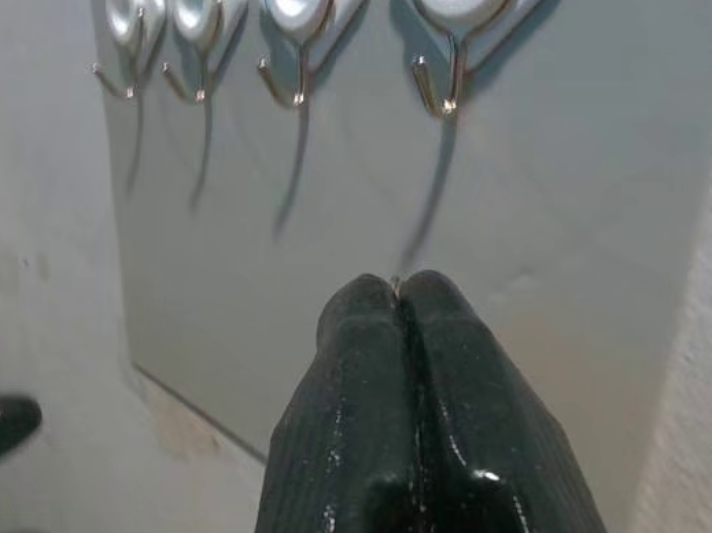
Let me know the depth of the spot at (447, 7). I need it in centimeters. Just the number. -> 14.6
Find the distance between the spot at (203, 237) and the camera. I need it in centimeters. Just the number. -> 25.8
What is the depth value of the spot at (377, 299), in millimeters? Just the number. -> 85
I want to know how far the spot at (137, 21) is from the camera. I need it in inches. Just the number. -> 10.1
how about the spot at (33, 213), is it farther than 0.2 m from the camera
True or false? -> true
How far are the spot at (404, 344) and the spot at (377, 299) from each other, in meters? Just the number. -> 0.013
